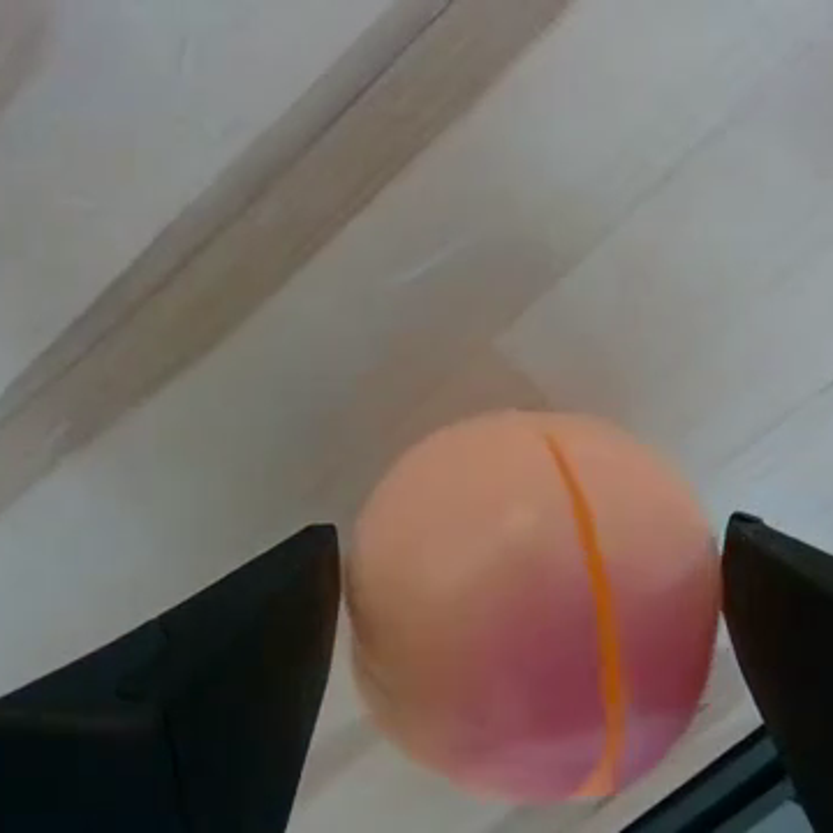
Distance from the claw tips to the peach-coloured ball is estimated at 22 mm.
